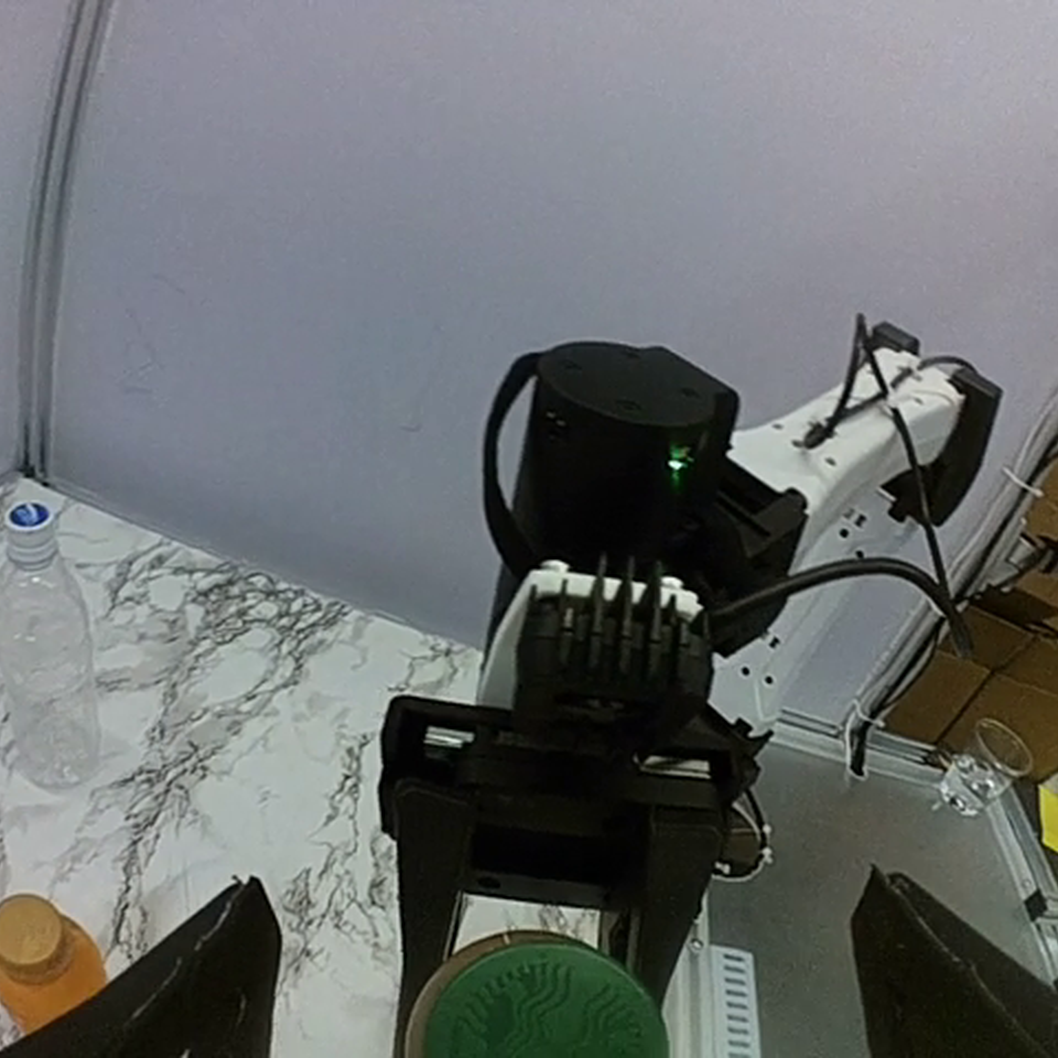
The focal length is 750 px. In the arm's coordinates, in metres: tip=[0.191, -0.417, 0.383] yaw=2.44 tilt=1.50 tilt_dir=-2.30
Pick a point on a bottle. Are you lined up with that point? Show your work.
Bottle: at (40, 611)
Spot straight below the gripper: (528, 984)
Offset right in the image ≈ -0.245 m
Offset up in the image ≈ 0.238 m
Image right, in the arm's axes = (cos(yaw), sin(yaw)) = (cos(2.44), sin(2.44)) = (-0.764, 0.645)
Image up, in the arm's axes = (-sin(yaw), cos(yaw)) = (-0.645, -0.764)
Move = offset right × image right + offset up × image up = -0.245 × (-0.764, 0.645) + 0.238 × (-0.645, -0.764) = (0.034, -0.340) m
New position = tip + move = (0.191, -0.417) + (0.034, -0.340) = (0.225, -0.757) m
Length of the move = √(0.034² + (-0.340)²) = 0.342 m
Lined up (within 0.02 m)? 0.342 ≥ 0.02, so no
